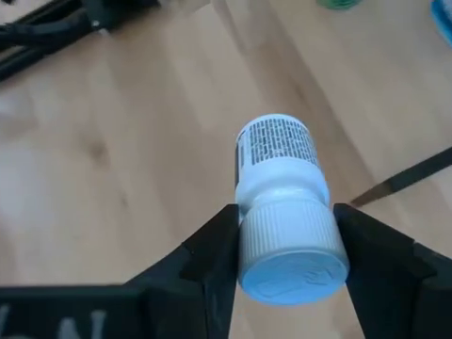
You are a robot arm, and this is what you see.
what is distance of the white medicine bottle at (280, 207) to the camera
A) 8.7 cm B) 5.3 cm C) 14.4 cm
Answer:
A
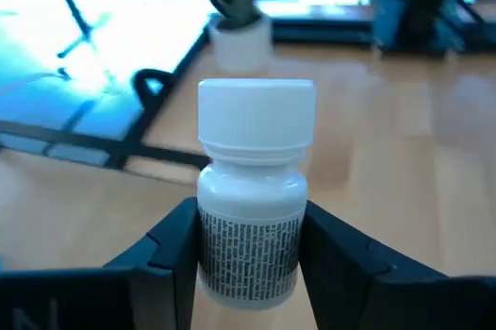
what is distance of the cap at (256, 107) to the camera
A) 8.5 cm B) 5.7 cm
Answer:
A
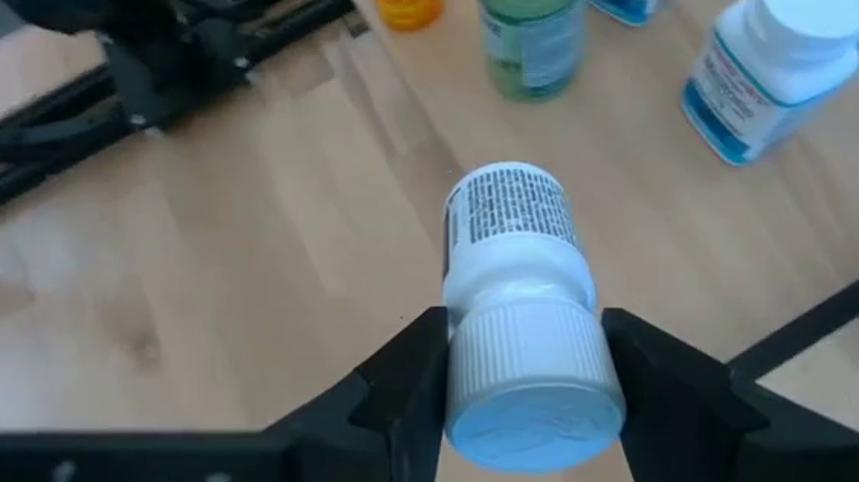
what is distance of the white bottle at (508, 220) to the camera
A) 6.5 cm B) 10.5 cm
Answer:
B
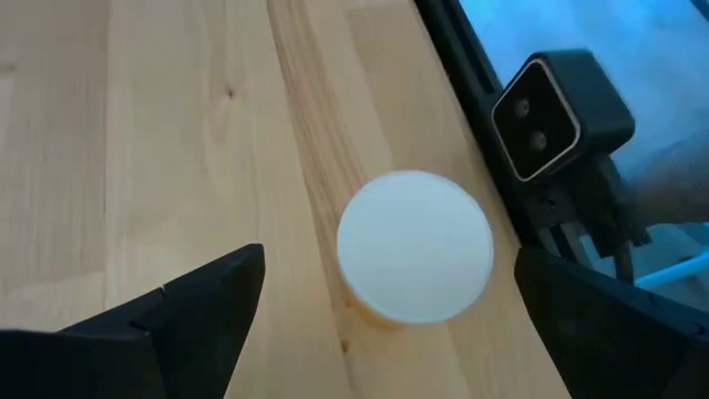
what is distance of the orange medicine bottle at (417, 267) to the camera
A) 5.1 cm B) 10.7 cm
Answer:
B
